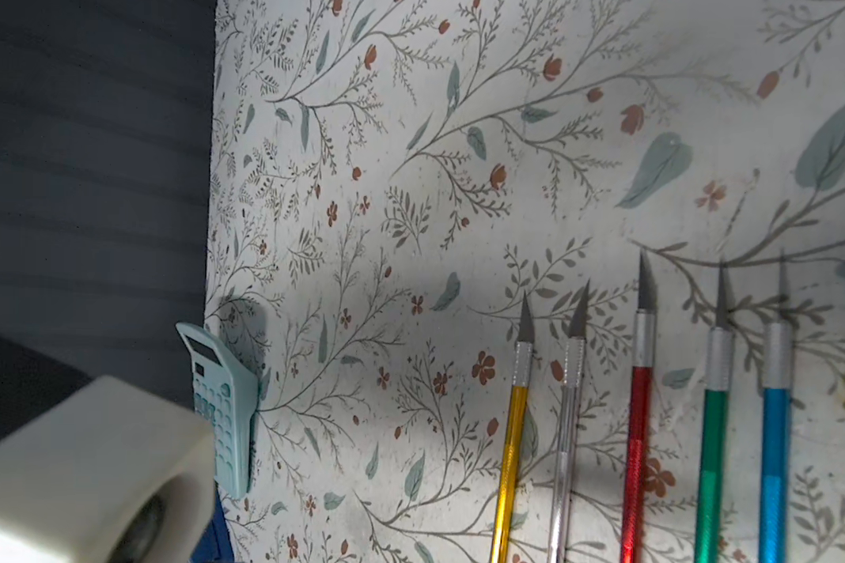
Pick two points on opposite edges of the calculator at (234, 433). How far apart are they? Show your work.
Actual size ≈ 13.6 cm
Endpoints: (213, 335), (247, 490)
Size in pixels = √((247 − 213)² + (490 − 335)²) = 159 px
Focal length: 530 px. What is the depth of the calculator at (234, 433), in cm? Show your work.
Distance from the camera = focal length × actual size / size in pixels = 530 × 13.6 / 159 = 45.3 cm
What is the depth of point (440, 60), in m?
0.312
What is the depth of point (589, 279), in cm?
23.3
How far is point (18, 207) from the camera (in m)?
0.537
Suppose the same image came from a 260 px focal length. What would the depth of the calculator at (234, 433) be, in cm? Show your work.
Distance from the camera = focal length × actual size / size in pixels = 260 × 13.6 / 159 = 22.2 cm
